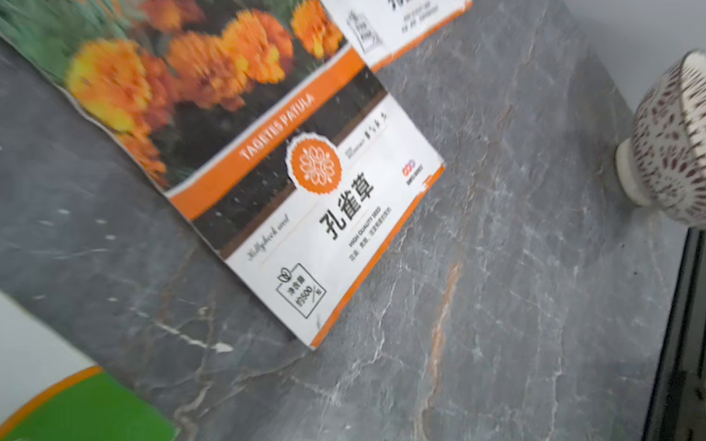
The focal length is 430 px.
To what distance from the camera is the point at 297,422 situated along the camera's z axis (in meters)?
0.152

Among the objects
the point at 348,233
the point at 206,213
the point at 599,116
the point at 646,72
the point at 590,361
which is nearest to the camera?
the point at 206,213

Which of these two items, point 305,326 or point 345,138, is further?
point 345,138

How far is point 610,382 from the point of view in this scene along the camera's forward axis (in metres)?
0.246

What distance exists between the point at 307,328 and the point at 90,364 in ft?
0.223

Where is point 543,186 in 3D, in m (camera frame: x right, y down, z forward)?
(0.117, -0.019, 0.261)

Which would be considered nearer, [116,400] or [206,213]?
[116,400]

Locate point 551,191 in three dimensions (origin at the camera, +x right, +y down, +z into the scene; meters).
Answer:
(0.123, -0.016, 0.264)

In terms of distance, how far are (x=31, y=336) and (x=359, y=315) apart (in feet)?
0.350

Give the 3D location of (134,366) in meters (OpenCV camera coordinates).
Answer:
(-0.067, 0.043, 0.133)

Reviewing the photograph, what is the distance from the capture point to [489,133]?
248 mm

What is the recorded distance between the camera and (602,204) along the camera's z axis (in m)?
0.290

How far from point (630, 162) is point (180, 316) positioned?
0.997 ft

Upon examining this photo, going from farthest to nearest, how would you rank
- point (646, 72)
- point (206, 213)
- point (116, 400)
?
1. point (646, 72)
2. point (206, 213)
3. point (116, 400)

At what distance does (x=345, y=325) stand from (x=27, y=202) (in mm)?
109

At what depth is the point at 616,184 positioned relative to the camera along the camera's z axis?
306 mm

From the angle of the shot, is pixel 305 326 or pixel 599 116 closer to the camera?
pixel 305 326

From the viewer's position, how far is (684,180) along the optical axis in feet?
0.821

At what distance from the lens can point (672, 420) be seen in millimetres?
255

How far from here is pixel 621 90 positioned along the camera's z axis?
37.2 centimetres

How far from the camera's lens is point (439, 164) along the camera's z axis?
21.9 centimetres

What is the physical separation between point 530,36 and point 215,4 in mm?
212

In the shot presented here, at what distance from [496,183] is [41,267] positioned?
0.206 meters
